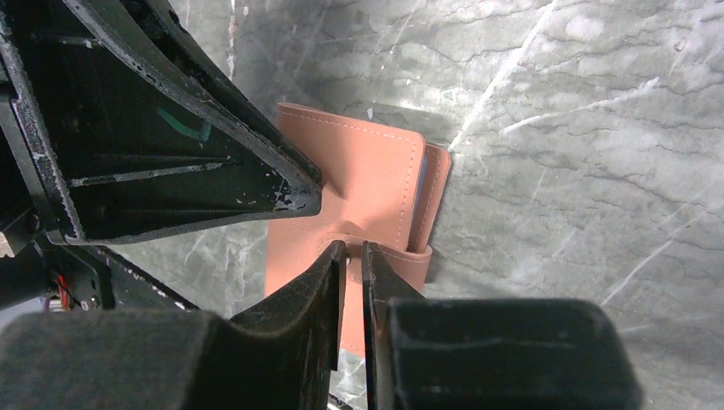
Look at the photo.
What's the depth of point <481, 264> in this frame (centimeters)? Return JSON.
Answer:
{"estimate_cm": 15.0}
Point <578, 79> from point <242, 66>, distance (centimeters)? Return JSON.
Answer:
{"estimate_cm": 15.0}
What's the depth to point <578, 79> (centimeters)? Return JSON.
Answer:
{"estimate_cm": 11.8}
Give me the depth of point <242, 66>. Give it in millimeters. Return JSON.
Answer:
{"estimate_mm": 185}
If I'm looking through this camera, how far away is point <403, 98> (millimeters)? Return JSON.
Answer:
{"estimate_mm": 148}
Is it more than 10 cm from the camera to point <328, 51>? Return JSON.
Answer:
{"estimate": true}
